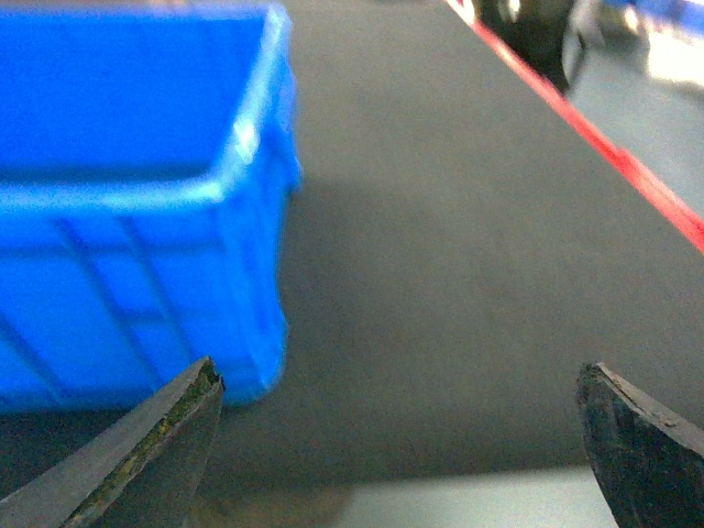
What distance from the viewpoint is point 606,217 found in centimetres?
47.0

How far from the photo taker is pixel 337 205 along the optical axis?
0.47m

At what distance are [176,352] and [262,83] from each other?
17.4cm

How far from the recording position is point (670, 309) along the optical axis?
1.215ft

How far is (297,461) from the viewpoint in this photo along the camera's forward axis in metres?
0.27

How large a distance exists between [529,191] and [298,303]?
307 millimetres

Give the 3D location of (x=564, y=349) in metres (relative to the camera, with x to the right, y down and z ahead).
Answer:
(0.157, 0.059, 0.338)

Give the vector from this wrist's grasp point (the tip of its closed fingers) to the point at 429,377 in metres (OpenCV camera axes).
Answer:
(0.041, 0.053, 0.216)

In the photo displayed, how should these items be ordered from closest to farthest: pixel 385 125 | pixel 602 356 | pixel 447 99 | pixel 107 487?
pixel 107 487 → pixel 602 356 → pixel 385 125 → pixel 447 99

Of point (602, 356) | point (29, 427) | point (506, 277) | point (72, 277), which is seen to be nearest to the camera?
point (72, 277)

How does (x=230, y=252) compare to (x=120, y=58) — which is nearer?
(x=230, y=252)

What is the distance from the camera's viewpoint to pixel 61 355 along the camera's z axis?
253mm

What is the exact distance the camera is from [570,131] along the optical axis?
24.68 inches

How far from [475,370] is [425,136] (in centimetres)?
38.3

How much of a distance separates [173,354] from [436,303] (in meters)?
0.21

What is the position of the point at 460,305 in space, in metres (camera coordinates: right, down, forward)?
(0.084, 0.027, 0.369)

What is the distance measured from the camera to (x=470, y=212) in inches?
18.48

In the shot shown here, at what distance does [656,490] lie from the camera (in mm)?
78

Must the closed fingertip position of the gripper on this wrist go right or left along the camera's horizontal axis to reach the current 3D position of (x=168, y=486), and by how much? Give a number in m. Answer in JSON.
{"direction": "left", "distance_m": 0.045}

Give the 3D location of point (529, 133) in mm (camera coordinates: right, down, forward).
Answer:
(240, -198, 622)

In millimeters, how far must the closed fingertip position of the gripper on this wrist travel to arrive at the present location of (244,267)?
155

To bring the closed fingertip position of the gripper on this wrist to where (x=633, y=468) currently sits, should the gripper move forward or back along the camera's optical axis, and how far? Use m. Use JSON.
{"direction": "back", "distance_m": 0.018}

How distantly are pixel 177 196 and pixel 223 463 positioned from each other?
0.579ft

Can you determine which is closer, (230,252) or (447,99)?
(230,252)

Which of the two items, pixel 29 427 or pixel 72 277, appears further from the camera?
pixel 29 427

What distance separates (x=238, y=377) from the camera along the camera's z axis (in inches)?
11.18

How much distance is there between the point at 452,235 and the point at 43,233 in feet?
1.11
